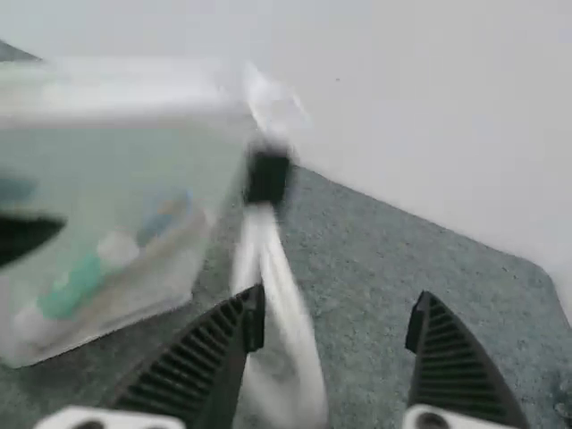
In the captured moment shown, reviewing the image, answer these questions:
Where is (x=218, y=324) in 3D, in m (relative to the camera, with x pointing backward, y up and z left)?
(-0.109, -0.030, 0.021)

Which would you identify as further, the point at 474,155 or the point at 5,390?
the point at 474,155

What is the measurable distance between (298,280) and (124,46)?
355 mm

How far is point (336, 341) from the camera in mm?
368

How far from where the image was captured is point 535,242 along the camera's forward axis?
59.3cm

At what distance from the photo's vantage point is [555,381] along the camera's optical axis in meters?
0.449

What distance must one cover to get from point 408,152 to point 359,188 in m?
0.082

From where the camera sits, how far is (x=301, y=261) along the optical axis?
16.58 inches

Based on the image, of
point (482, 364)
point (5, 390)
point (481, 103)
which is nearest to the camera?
point (482, 364)

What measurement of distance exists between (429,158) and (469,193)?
0.080 meters

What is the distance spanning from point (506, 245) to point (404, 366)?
31.9 centimetres

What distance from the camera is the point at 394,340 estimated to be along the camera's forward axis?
0.397 m

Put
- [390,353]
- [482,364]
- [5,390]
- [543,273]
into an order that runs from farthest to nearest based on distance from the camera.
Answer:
[543,273] > [390,353] > [5,390] > [482,364]

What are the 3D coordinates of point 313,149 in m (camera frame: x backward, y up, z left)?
(-0.553, 0.090, -0.026)

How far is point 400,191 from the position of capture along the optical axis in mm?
571

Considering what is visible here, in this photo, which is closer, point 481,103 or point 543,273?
point 481,103

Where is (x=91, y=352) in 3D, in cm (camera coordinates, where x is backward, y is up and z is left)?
(-27.8, -9.5, 13.9)

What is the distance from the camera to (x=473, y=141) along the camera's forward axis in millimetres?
512

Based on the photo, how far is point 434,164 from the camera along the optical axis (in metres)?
0.540

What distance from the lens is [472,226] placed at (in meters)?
0.587

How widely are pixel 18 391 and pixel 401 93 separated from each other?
1.513ft

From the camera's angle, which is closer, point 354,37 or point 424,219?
point 354,37
